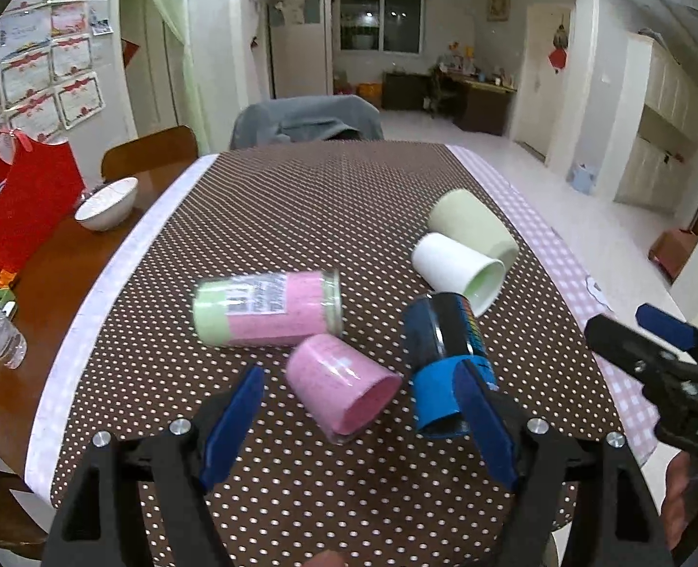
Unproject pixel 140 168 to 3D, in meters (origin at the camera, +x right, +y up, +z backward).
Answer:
(-0.717, 0.394, -0.786)

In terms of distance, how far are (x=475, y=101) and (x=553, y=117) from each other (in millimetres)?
1019

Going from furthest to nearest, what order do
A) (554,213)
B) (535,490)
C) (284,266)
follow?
(554,213)
(284,266)
(535,490)

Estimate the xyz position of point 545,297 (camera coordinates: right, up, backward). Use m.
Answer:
(0.245, -0.017, -0.317)

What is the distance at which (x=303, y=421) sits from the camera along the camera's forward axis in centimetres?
22.7

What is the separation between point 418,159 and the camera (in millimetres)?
622

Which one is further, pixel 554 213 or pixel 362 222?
pixel 554 213

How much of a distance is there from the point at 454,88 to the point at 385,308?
434.4 cm

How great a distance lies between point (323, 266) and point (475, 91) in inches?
152.36

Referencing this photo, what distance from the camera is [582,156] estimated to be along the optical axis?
2238 mm

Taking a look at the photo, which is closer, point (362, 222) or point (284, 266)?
point (284, 266)

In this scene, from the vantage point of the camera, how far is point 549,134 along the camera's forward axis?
2.745m

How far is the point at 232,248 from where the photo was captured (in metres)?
0.397

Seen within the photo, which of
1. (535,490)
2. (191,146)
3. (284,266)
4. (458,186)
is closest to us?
(535,490)

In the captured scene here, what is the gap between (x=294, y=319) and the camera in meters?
0.239

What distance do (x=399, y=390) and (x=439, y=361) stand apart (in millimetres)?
63

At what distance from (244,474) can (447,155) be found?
73.1cm

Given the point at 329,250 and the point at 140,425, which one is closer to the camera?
the point at 140,425

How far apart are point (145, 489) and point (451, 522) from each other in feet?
0.824

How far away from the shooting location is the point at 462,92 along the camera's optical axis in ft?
10.319

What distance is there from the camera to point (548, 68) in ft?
7.654

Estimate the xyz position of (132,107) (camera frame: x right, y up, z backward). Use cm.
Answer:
(-162.3, 131.7, -150.1)

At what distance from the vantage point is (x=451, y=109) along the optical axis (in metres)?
3.590
